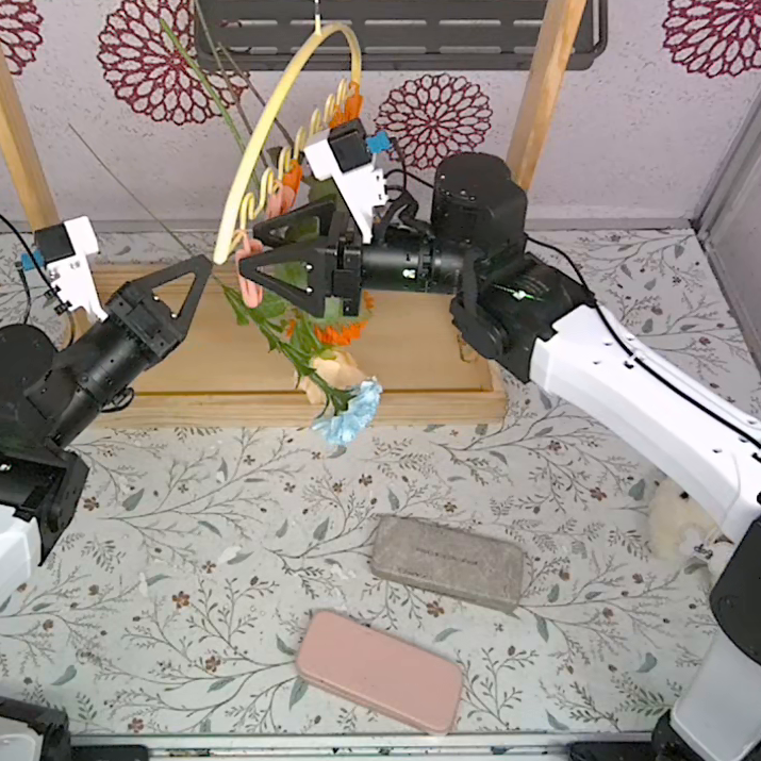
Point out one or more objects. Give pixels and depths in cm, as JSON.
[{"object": "pink case", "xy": [389, 675], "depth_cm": 80.7}, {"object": "grey felt pouch", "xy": [478, 569], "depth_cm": 86.1}]
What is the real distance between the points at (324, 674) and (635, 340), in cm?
47.6
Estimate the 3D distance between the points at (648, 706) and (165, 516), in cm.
55.3
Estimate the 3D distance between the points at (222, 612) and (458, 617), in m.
0.26
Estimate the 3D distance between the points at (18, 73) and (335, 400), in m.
0.67
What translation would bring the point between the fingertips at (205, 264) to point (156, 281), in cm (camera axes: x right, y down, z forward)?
-3.9, 1.6, -2.9
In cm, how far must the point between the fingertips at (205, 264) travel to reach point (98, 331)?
11.6
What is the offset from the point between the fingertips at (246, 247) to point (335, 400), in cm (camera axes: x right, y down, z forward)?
7.9, 13.8, 5.1
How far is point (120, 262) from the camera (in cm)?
120.1
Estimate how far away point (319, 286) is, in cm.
63.3
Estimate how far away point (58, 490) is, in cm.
59.3
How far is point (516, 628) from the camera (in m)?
0.86
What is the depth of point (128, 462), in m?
0.98
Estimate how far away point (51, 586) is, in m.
0.88
